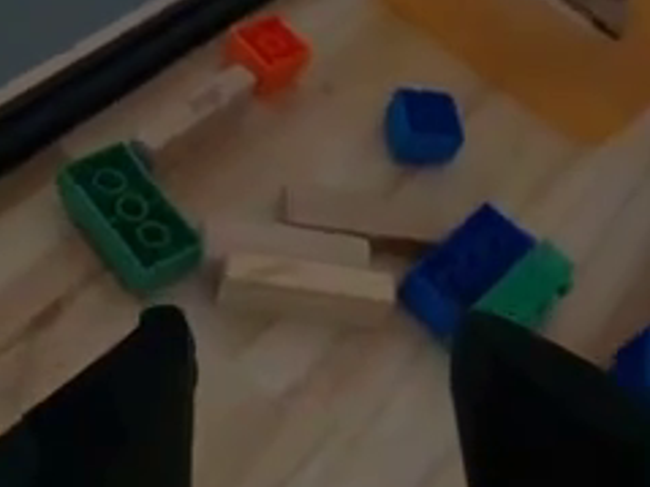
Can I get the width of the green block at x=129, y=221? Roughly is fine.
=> Probably around 4 cm.
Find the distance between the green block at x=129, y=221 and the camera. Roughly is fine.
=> The depth is 37 cm.
